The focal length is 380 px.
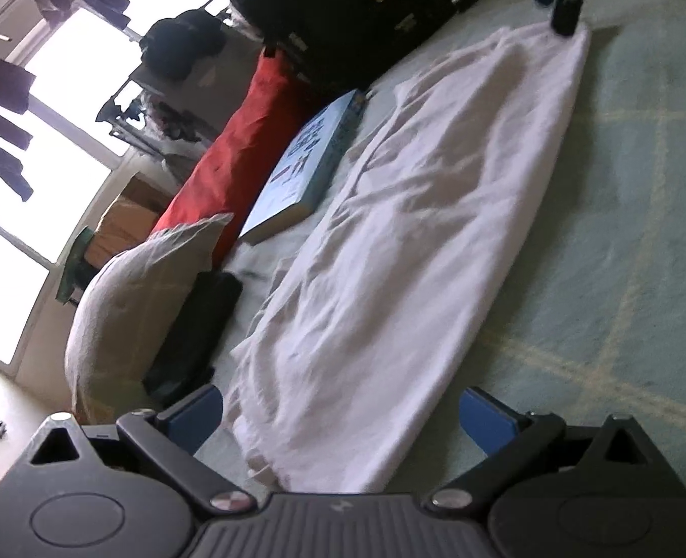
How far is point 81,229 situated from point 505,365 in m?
2.50

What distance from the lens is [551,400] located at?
124 millimetres

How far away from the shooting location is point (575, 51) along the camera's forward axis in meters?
0.21

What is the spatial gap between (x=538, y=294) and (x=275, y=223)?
417mm

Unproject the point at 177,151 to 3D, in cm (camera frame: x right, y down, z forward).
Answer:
(-87.8, -68.9, 179.0)

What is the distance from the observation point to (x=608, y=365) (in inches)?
4.43

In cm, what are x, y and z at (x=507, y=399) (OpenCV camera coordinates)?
(6.8, 4.9, 14.0)

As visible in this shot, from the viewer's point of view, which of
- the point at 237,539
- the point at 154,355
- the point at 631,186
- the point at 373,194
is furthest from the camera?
the point at 154,355

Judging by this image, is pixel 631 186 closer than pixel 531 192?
Yes

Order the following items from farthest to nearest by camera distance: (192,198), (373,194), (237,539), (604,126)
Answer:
(192,198)
(373,194)
(604,126)
(237,539)

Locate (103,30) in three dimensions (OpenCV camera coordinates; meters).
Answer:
(-1.652, -1.765, 1.788)

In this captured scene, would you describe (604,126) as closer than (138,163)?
Yes

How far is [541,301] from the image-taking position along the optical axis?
153 mm

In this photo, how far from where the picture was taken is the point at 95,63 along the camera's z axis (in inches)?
72.06

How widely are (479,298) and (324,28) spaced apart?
2.058 ft

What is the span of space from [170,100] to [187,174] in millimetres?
434

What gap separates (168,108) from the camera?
1461 millimetres

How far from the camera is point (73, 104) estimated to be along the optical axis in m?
1.82

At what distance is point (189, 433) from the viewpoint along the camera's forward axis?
109mm

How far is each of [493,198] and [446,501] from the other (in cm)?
18.8

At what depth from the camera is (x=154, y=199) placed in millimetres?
1652

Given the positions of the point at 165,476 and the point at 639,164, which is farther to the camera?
the point at 639,164

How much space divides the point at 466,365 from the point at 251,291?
35.8 cm
